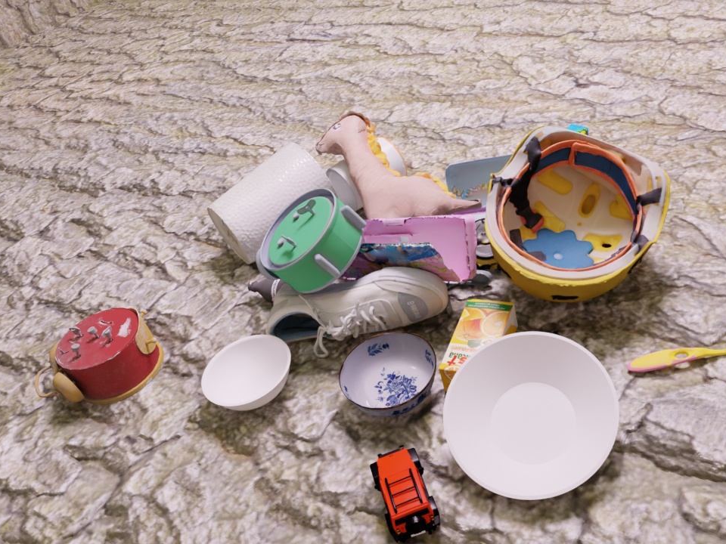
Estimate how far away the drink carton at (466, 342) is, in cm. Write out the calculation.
Edge pixels: (438, 368), (514, 304)
Physical size: about 11.5 cm
Apparent size = sqrt((514 - 438)^2 + (368 - 304)^2) = 99 px
Focal length: about 690 px
Distance = focal length * physical size / apparent size = 690 * 11.5 / 99 = 80.2 cm
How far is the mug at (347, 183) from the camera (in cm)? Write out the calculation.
Edge pixels: (336, 194), (400, 153)
Physical size: about 12.3 cm
Apparent size = sqrt((400 - 336)^2 + (194 - 153)^2) = 76 px
Distance = focal length * physical size / apparent size = 690 * 12.3 / 76 = 111.7 cm
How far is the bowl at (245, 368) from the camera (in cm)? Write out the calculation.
Edge pixels: (202, 373), (289, 372)
Physical size: about 10.5 cm
Apparent size = sqrt((289 - 202)^2 + (373 - 372)^2) = 87 px
Distance = focal length * physical size / apparent size = 690 * 10.5 / 87 = 83.3 cm
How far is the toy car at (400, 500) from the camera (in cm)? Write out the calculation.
Edge pixels: (401, 446), (430, 533)
Physical size: about 9.0 cm
Apparent size = sqrt((430 - 401)^2 + (533 - 446)^2) = 92 px
Distance = focal length * physical size / apparent size = 690 * 9.0 / 92 = 67.5 cm
